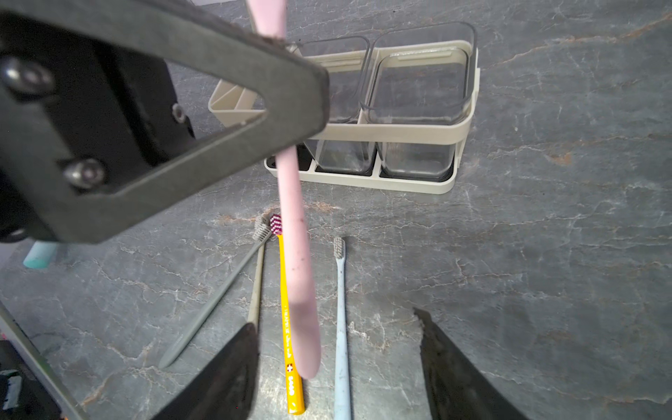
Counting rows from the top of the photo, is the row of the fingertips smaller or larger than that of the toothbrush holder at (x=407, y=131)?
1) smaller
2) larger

2)

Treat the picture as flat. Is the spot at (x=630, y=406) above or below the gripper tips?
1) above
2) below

2)

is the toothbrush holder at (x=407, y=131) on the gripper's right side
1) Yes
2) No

1)

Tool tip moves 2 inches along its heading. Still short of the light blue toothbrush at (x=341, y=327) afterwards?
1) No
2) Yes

2)

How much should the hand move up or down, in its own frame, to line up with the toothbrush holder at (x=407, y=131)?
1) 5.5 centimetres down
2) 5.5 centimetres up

2)

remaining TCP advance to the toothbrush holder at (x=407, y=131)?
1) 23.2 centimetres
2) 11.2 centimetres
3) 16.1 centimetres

2)

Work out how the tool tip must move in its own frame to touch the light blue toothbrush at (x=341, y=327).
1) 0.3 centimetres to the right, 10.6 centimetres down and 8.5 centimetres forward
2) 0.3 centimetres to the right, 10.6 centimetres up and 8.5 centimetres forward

1)

